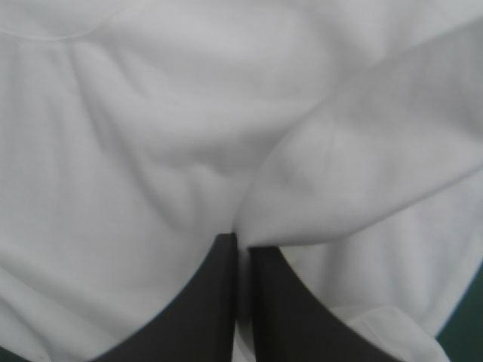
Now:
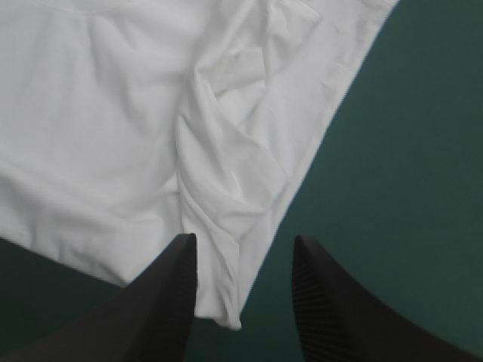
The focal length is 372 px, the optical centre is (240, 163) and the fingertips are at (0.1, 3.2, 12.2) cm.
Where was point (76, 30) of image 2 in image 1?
[56, 68]
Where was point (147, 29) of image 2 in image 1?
[153, 58]
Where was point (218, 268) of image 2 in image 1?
out of view
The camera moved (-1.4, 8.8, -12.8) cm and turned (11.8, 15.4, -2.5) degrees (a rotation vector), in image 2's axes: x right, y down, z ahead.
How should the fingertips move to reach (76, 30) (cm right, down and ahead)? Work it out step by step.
In image 1: (56, 68)
Lens distortion: small
Corrected for the turn = (56, 68) rotated by (-11.8, -15.4, 2.5) degrees = (-77, 125)
Disparity in x = -77 - 76 = -153 px
Pixels from centre = -77 - 240 = -317 px
Depth = (focal length * move right - pixels from centre * move ahead) / disparity = (372 * (-1.4) - (-317) * (-12.8)) / (-153) = (-520.8 - 4057.6) / (-153) = -4578.4 / (-153) = 29.9 cm
Right of the camera ~ -13.0 cm
Down from the camera ~ -10.6 cm
From the fingertips = (right, down, depth) - fingertips = (-13.0, -10.6, 29.9) - (0.1, 3.2, 12.2) = (-13.1, -13.8, 17.7) cm
Between the fingers? no
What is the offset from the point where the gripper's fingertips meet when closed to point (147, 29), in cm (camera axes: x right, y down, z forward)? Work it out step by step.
In image 1: (153, 58)
Lens distortion: small
Corrected for the turn = (153, 58) rotated by (-11.8, -15.4, 2.5) degrees = (47, 125)
Disparity in x = 47 - 147 = -100 px
Pixels from centre = 47 - 240 = -193 px
Depth = (focal length * move right - pixels from centre * move ahead) / disparity = (372 * (-1.4) - (-193) * (-12.8)) / (-100) = (-520.8 - 2470.4) / (-100) = -2991.2 / (-100) = 29.9 cm
Right of the camera = (x - centre x) * depth / focal length = (147 - 240) * 29.9 / 372 = -7.5 cm
Down from the camera = (y - centre y) * depth / focal length = (29 - 163) * 29.9 / 372 = -10.8 cm
From the fingertips = (right, down, depth) - fingertips = (-7.5, -10.8, 29.9) - (0.1, 3.2, 12.2) = (-7.6, -14.0, 17.7) cm
Between the fingers? no
